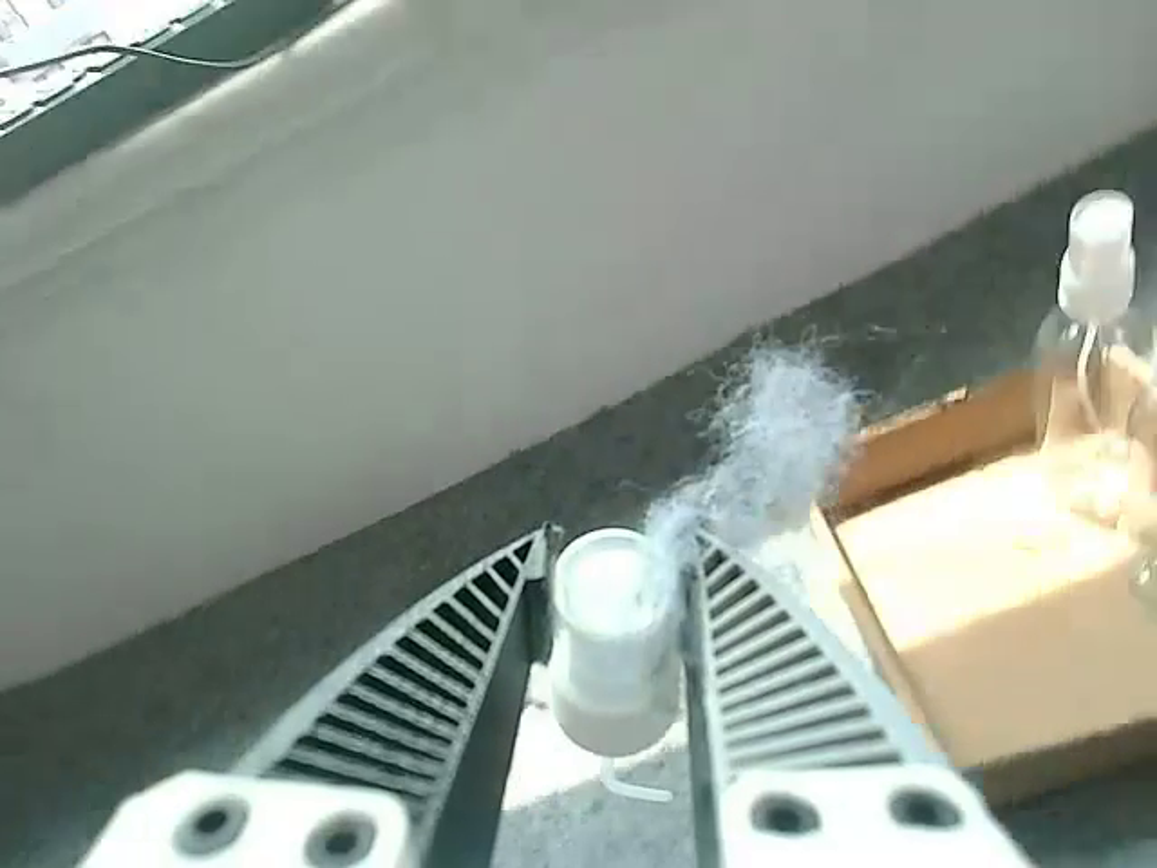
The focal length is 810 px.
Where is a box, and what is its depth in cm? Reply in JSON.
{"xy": [1002, 615], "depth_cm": 34.1}
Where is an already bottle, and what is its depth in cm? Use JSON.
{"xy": [1094, 342], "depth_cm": 30.0}
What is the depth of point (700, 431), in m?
0.483
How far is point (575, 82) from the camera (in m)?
0.397
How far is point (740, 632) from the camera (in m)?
0.106
